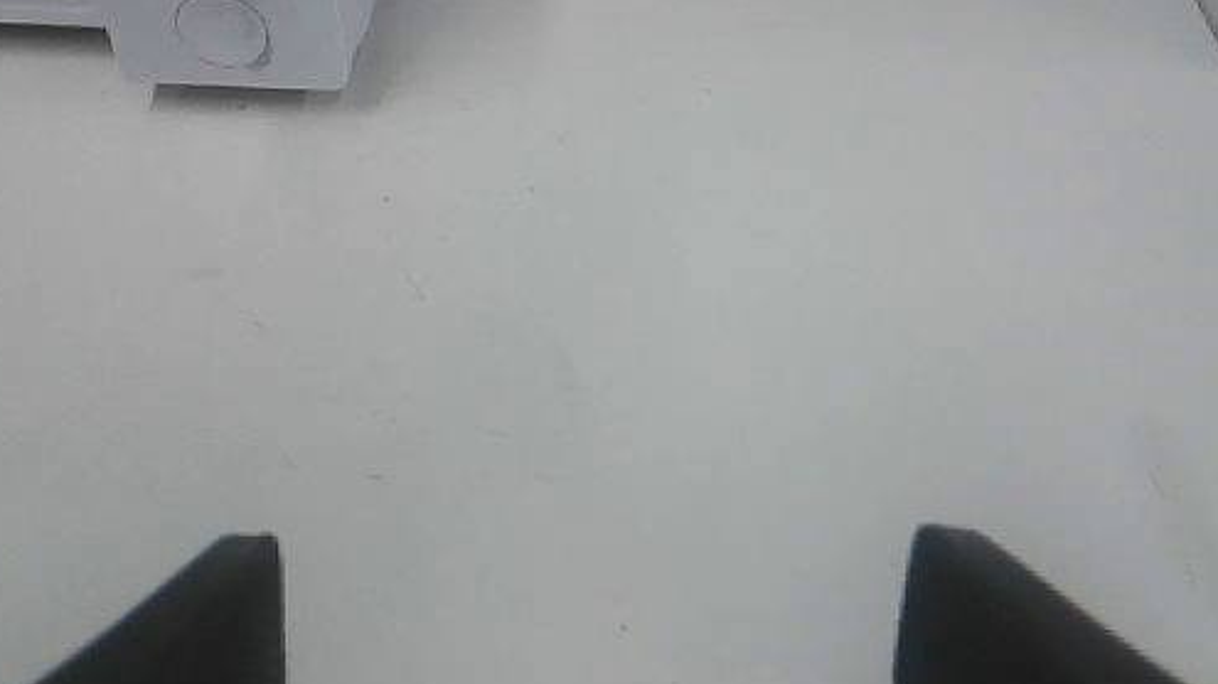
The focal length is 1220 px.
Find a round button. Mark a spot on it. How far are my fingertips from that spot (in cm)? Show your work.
Where the fingertips would meet: pixel (593, 618), depth: about 12.0 cm
Round button: pixel (225, 28), depth: about 49.1 cm
Ahead = object depth - fingertip depth = 49.1 - 12.0 = 37.1 cm
Right of the fingertips: about -14.6 cm
Down from the fingertips: about -13.9 cm
Straight-line distance = sqrt(ahead^2 + right^2 + down^2) = sqrt(37.1^2 + (-14.6)^2 + (-13.9)^2) = 42.2 cm
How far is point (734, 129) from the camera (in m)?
0.535
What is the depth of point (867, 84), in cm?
55.8
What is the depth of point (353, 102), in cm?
53.5
